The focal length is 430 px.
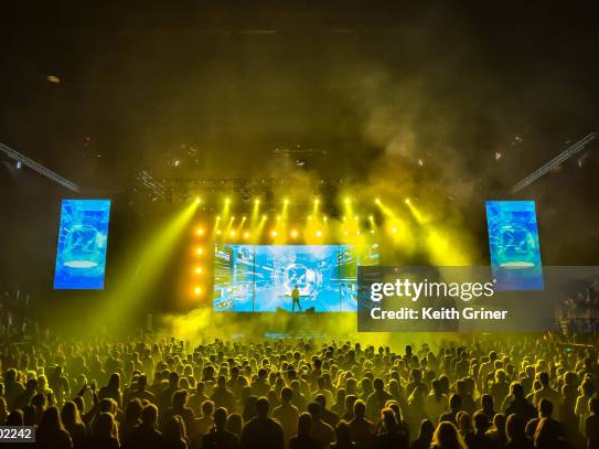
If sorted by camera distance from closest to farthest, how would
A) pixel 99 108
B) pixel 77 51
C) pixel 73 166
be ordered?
1. pixel 77 51
2. pixel 99 108
3. pixel 73 166

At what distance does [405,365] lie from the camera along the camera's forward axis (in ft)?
28.4

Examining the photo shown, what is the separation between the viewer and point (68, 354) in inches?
432

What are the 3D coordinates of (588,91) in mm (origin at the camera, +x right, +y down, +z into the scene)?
(6703, -3095, 10020)

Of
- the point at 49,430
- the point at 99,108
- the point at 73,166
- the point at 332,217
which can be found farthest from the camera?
the point at 332,217

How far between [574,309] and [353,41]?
1686 cm

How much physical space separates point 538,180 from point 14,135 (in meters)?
19.3

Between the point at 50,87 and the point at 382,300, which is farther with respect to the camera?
the point at 382,300

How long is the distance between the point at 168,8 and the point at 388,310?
1441 cm

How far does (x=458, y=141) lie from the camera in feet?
45.3

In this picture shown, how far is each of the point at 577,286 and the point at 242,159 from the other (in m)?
15.9

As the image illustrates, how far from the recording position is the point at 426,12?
7476 millimetres

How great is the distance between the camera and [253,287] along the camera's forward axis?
21516 millimetres

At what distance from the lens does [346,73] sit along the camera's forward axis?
31.8 ft

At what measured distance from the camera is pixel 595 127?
12.3 meters

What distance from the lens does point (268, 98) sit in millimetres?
11011

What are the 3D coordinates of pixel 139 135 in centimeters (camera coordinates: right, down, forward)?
(-500, -279, 1342)

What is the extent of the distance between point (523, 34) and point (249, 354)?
9785mm

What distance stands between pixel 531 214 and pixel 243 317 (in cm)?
1418

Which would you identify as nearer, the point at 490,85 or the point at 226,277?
the point at 490,85

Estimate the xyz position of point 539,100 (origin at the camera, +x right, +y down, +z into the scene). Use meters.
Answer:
(5.92, -3.04, 10.63)

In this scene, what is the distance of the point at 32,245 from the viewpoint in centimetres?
2068
